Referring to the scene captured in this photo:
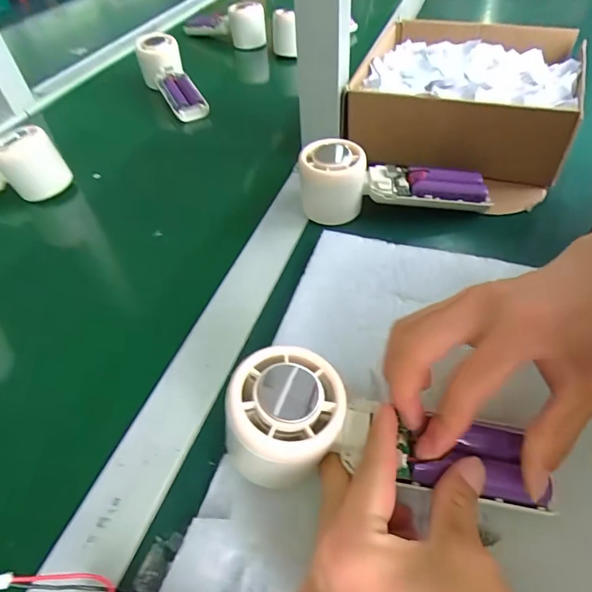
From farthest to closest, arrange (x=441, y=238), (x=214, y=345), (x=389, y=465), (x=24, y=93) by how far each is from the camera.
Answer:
1. (x=24, y=93)
2. (x=441, y=238)
3. (x=214, y=345)
4. (x=389, y=465)

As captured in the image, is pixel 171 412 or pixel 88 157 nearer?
pixel 171 412

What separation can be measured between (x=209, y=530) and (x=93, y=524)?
0.222ft

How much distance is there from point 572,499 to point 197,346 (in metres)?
0.24

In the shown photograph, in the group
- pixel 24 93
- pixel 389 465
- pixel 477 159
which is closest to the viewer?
pixel 389 465

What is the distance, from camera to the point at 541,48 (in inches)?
17.88

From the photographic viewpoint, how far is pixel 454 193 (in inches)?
14.42

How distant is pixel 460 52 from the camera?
1.421 ft

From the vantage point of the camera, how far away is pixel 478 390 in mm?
190

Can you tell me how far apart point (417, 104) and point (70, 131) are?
20.17 inches

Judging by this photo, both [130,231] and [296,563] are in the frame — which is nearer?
[296,563]

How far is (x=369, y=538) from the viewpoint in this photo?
152 millimetres

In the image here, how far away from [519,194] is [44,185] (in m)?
0.47

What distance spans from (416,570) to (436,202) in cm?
29.3

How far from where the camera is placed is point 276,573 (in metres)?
0.20

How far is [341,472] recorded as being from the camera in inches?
8.30

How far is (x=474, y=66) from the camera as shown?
41.6 centimetres

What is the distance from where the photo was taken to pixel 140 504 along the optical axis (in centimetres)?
23.6

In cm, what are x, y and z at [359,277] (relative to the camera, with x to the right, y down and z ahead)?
(4.8, -1.4, 32.7)

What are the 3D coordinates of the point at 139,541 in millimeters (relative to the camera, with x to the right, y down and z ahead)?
(-81, 128, 223)

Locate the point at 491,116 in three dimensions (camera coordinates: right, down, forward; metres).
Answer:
(0.168, -0.154, 0.368)

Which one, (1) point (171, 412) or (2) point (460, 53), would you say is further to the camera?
(2) point (460, 53)

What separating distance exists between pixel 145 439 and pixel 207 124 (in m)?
0.43
